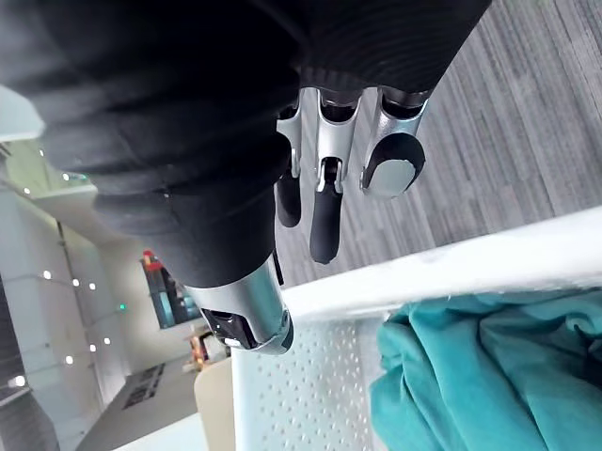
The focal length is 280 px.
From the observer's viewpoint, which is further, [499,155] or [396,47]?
[499,155]

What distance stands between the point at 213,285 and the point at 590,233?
0.400ft

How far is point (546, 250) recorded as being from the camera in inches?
4.01

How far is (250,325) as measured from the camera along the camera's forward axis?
0.077 meters

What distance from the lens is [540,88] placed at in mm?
504

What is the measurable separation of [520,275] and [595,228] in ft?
0.099

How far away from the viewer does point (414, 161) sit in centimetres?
10.3

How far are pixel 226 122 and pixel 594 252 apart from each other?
12.7 cm

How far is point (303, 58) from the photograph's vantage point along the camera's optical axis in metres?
0.053

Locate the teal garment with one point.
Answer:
(469, 367)

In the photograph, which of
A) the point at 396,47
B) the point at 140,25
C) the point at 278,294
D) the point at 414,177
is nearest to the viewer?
the point at 140,25

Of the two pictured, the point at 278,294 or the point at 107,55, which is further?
the point at 278,294

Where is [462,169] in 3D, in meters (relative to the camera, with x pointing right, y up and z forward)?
(0.379, 0.149, 0.636)

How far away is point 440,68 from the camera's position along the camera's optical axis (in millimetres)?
72

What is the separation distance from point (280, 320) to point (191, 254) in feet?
0.126

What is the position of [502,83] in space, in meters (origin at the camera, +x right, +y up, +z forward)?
(0.403, 0.295, 0.542)

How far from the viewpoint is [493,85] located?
553 millimetres

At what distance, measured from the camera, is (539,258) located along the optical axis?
10.5 centimetres
